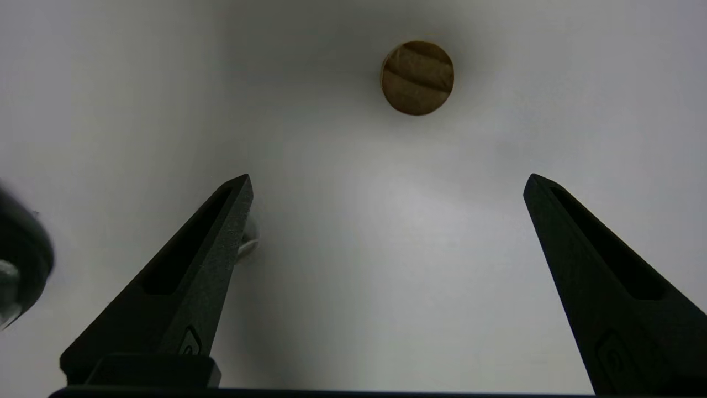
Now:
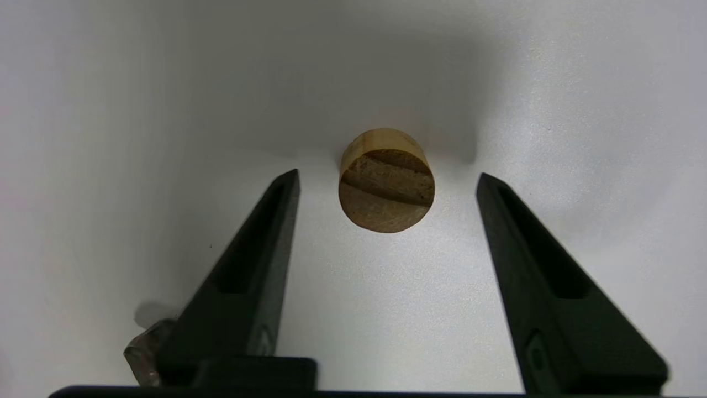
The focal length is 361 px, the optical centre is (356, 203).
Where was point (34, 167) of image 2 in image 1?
[144, 76]
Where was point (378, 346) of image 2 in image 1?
[401, 261]
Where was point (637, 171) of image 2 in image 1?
[615, 98]
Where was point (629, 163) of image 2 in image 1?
[609, 90]
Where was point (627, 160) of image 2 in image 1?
[607, 88]
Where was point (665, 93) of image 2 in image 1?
[633, 31]
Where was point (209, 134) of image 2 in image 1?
[283, 52]
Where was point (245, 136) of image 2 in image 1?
[310, 55]
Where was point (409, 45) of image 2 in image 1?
out of view
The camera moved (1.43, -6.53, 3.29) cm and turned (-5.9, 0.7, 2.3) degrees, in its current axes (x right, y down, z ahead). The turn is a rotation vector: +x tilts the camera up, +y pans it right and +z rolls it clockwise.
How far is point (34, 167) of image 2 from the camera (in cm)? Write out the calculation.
In image 1: (144, 76)
Lens distortion: small
With the camera's turn undone = (144, 76) rotated by (5.9, -0.7, -2.3) degrees = (123, 41)
Disparity in y = 41 − 167 = -126 px
Pixels from centre = 41 − 203 = -162 px
Depth = (focal length × move down − pixels from centre × move ahead) ÷ disparity = (361 × (-6.53) − (-162) × 3.29) ÷ (-126) = (-2357.33 − (-532.98)) ÷ (-126) = -1824.35 ÷ (-126) = 14.5 cm
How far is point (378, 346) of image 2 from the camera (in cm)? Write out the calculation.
In image 1: (401, 261)
Lens distortion: small
With the camera's turn undone = (401, 261) rotated by (5.9, -0.7, -2.3) degrees = (398, 222)
Disparity in y = 222 − 346 = -124 px
Pixels from centre = 222 − 203 = 19 px
Depth = (focal length × move down − pixels from centre × move ahead) ÷ disparity = (361 × (-6.53) − 19 × 3.29) ÷ (-124) = (-2357.33 − 62.51) ÷ (-124) = -2419.84 ÷ (-124) = 19.5 cm
